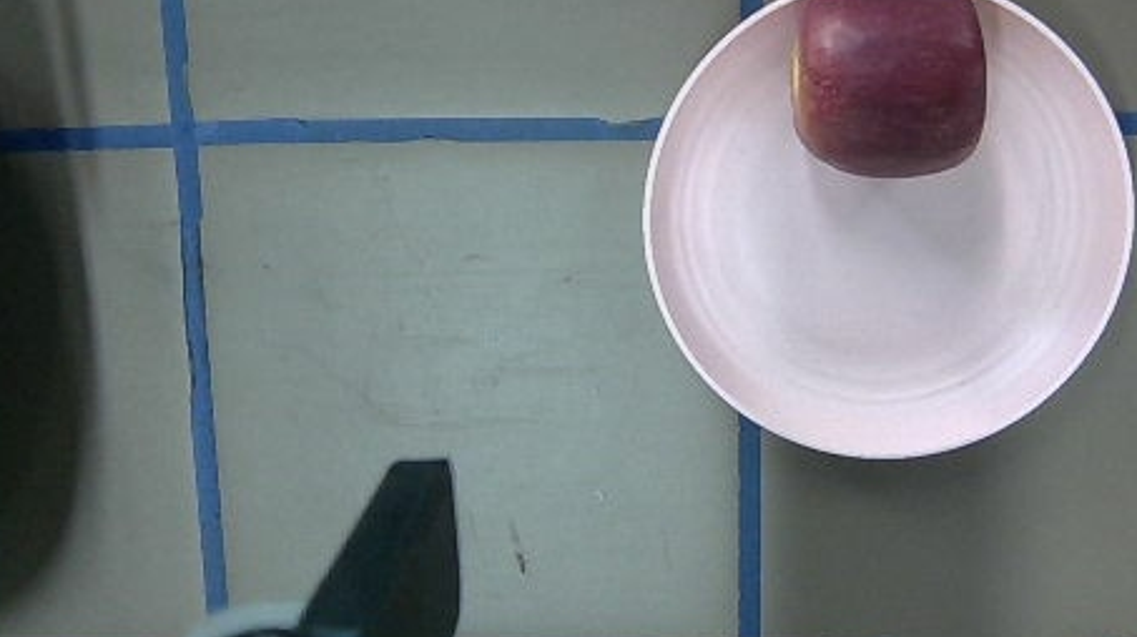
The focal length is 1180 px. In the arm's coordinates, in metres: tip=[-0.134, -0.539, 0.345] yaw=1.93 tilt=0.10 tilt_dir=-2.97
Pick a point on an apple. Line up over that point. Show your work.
Apple: at (894, 73)
Going straight down, the gripper lands at: (753, 207)
Error right in the picture ≈ 0.048 m
Error up in the picture ≈ 0.055 m
Picture right, in the arm's axes = (cos(yaw), sin(yaw)) = (cos(1.93), sin(1.93)) = (-0.352, 0.936)
Picture up, in the arm's axes = (-sin(yaw), cos(yaw)) = (-0.936, -0.352)
Move = error right · picture right + error up · picture up = 0.048 · (-0.352, 0.936) + 0.055 · (-0.936, -0.352) = (-0.068, 0.026) m
Goal = tip + move = (-0.134, -0.539) + (-0.068, 0.026) = (-0.202, -0.513) m
Length of the move = √((-0.068)² + 0.026²) = 0.073 m
Lined up before the move (within 0.02 m)? 0.073 ≥ 0.02, so no
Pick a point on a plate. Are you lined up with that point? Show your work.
Plate: at (889, 297)
Going straight down, the gripper lands at: (753, 207)
Error right in the picture ≈ 0.057 m
Error up in the picture ≈ -0.039 m
Picture right, in the arm's axes = (cos(yaw), sin(yaw)) = (cos(1.93), sin(1.93)) = (-0.352, 0.936)
Picture up, in the arm's axes = (-sin(yaw), cos(yaw)) = (-0.936, -0.352)
Move = error right · picture right + error up · picture up = 0.057 · (-0.352, 0.936) + (-0.039) · (-0.936, -0.352) = (0.016, 0.067) m
Goal = tip + move = (-0.134, -0.539) + (0.016, 0.067) = (-0.118, -0.472) m
Length of the move = √(0.016² + 0.067²) = 0.069 m
Lined up (within 0.02 m)? 0.069 ≥ 0.02, so no
